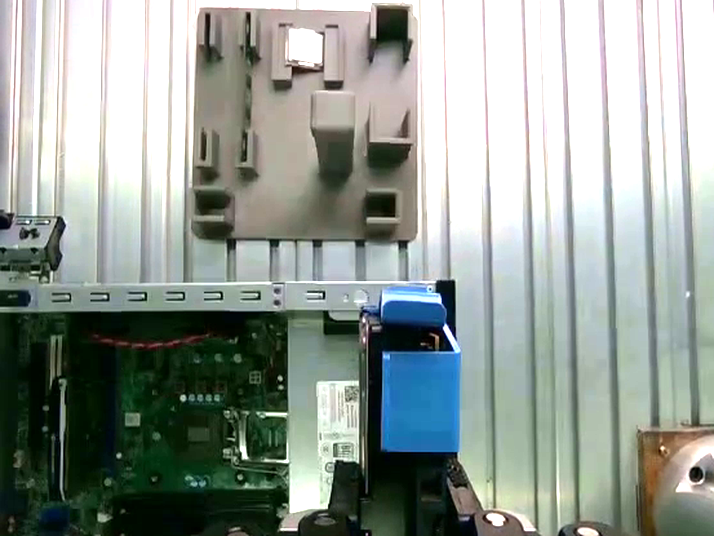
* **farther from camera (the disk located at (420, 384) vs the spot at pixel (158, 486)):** the spot at pixel (158, 486)
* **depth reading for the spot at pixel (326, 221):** 469 mm
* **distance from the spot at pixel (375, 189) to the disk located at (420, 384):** 322 mm
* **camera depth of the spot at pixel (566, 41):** 490 mm
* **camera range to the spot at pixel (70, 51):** 480 mm
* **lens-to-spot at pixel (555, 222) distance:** 478 mm
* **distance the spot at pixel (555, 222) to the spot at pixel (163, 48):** 404 mm
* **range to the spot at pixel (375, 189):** 433 mm
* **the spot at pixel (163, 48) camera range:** 481 mm
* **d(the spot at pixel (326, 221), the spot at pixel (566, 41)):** 293 mm
